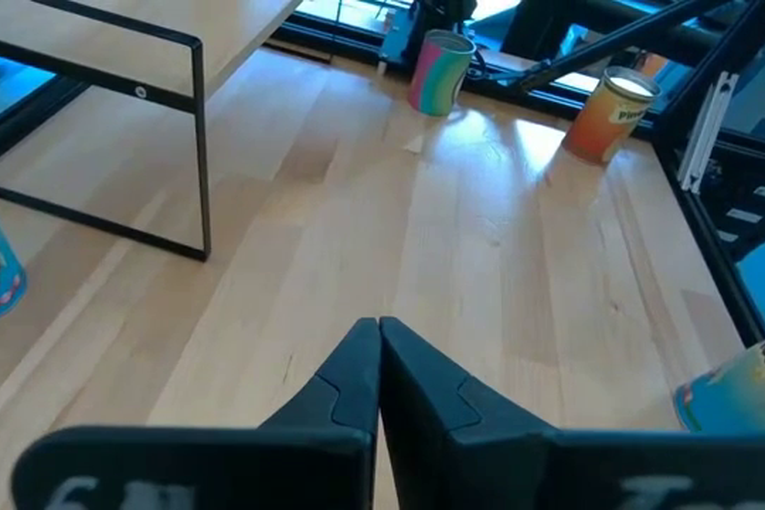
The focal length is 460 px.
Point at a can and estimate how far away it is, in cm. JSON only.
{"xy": [618, 104], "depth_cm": 54.9}
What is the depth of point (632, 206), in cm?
54.3
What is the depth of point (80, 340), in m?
0.317
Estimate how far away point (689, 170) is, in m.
0.600
